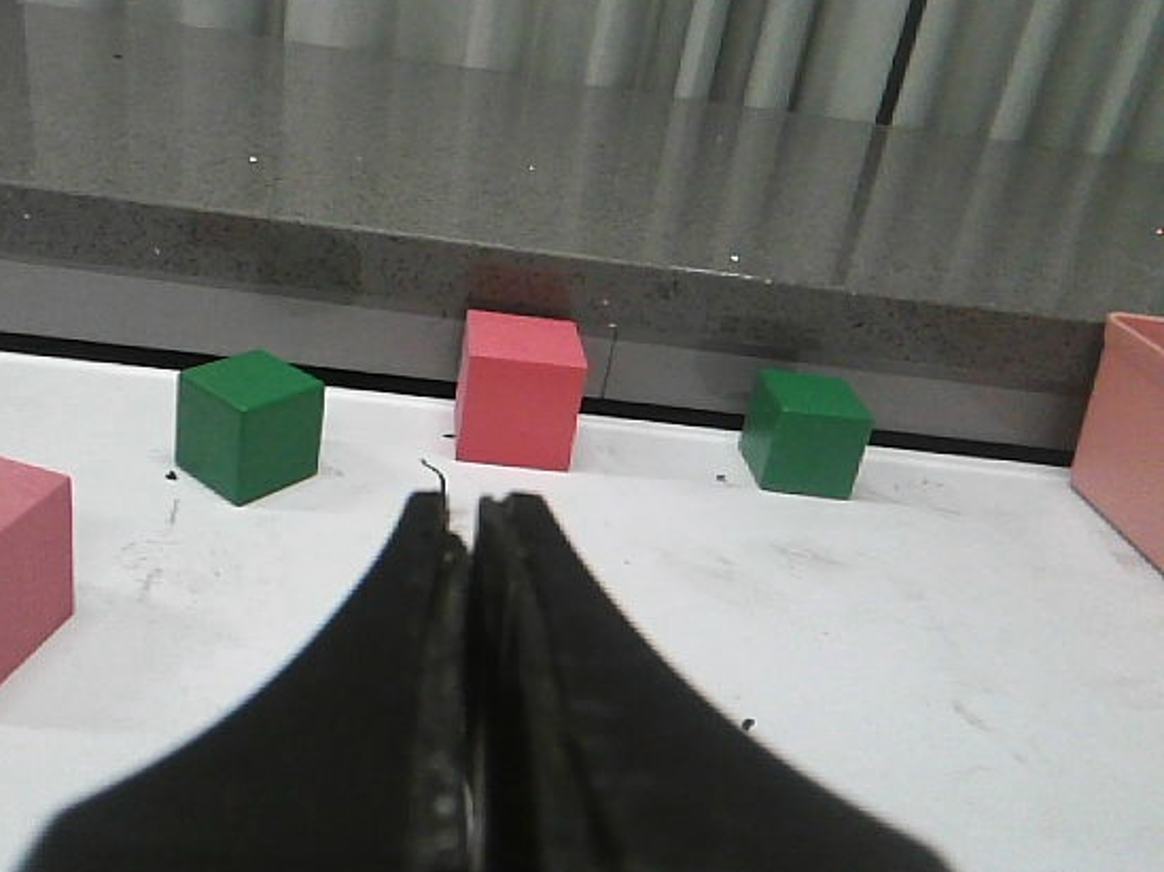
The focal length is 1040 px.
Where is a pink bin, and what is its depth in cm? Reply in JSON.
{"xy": [1118, 457], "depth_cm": 55.8}
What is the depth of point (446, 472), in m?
0.521
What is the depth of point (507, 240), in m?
0.571
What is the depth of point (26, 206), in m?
0.545
